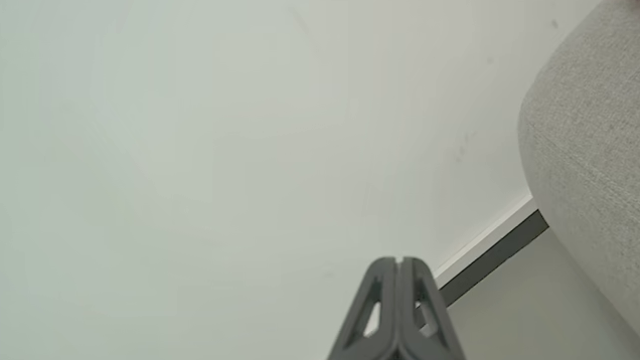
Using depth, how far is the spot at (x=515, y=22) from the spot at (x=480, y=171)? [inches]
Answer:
8.2 in
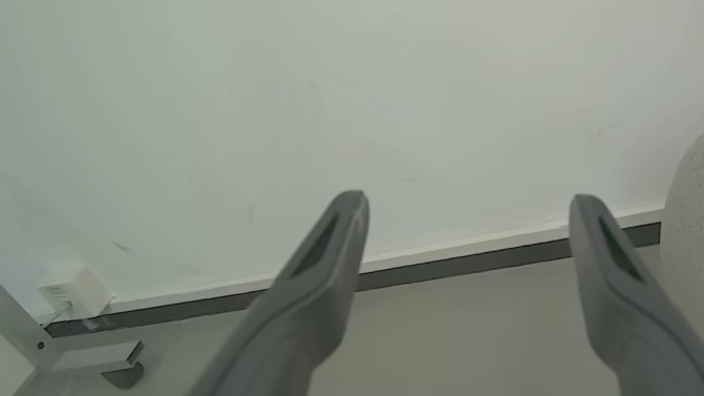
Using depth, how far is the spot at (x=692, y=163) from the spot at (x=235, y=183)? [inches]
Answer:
26.5 in
